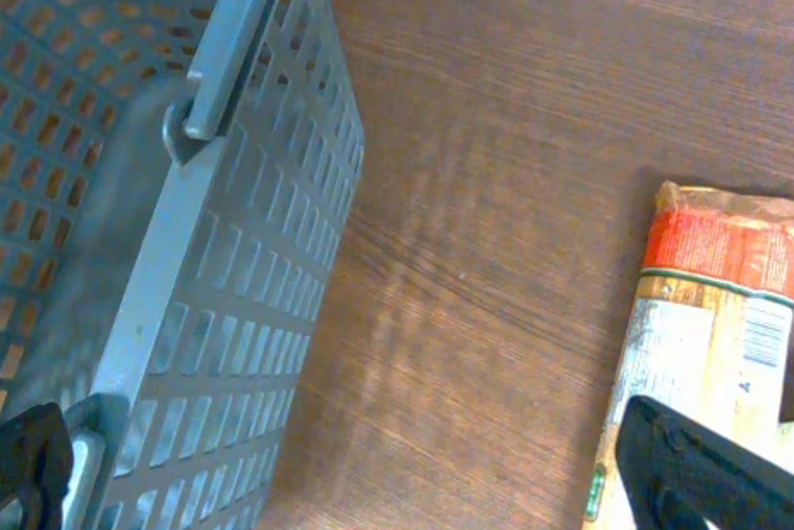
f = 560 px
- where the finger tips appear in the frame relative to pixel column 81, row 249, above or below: below
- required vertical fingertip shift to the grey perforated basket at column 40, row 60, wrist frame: up: 0.01m
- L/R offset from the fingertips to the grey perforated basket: left: 0.22m
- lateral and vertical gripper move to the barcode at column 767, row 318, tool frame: right: 0.25m, then down: 0.12m
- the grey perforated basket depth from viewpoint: 0.40m
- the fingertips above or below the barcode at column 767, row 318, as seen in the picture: below
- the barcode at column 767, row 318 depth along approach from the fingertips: 0.20m
